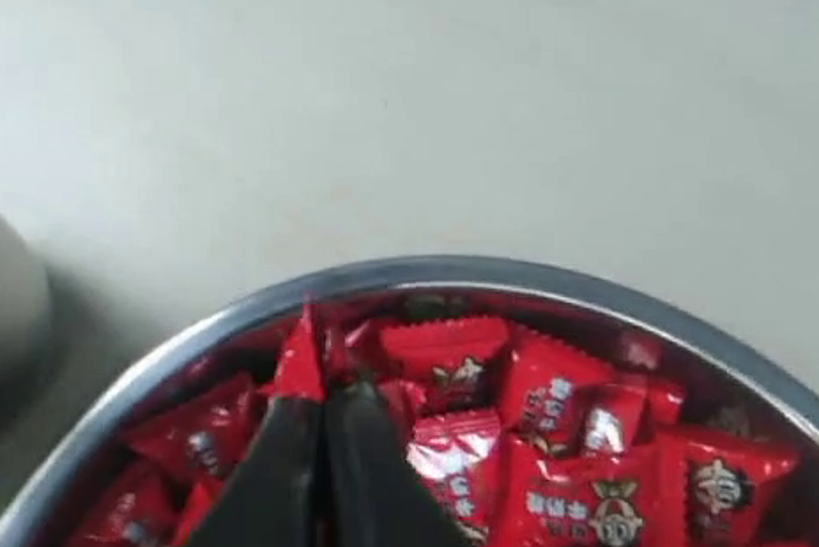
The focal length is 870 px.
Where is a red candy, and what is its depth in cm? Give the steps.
Pixel: (443, 354)
Edge pixels: (442, 320), (454, 410)
Span in the image = sqrt((454 - 442)**2 + (410 - 320)**2) = 91 px
True span ~ 2.2 cm
Distance = focal length * true span / span in the image = 870 * 2.2 / 91 = 21.0 cm
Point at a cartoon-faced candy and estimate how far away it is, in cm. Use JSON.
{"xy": [616, 523], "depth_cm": 19.6}
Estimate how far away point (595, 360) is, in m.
0.206
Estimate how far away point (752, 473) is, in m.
0.195
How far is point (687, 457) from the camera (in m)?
0.199
